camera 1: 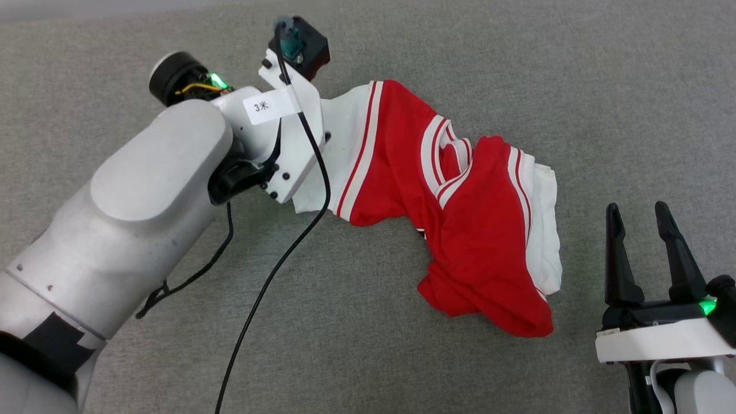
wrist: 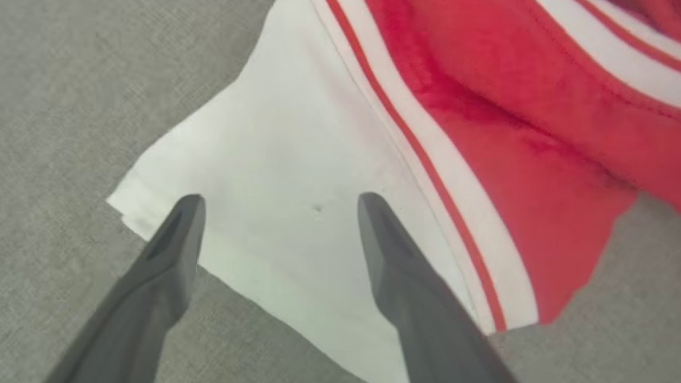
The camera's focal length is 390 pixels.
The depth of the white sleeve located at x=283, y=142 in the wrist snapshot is 152 mm.
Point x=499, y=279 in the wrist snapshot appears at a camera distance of 141 mm.
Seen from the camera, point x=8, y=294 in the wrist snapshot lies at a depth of 149 mm.
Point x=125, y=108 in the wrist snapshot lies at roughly 160 mm from the camera.
